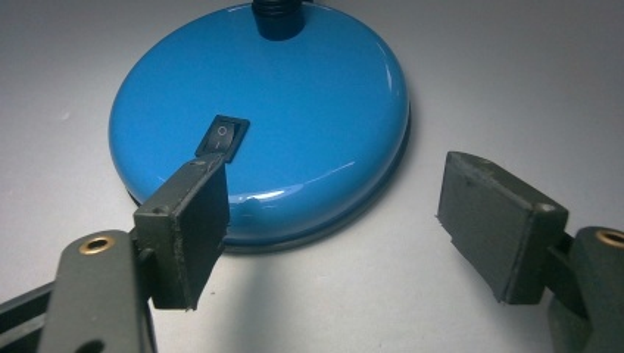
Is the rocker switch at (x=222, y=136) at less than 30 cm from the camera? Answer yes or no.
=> yes
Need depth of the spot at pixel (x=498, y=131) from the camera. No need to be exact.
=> ~15 cm
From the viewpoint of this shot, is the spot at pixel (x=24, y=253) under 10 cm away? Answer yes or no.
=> no
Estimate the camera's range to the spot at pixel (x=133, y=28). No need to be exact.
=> ~21 cm
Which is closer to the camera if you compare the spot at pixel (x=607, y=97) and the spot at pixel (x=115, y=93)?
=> the spot at pixel (x=607, y=97)
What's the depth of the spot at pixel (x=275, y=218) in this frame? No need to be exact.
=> ~12 cm
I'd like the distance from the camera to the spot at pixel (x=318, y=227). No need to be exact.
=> ~12 cm
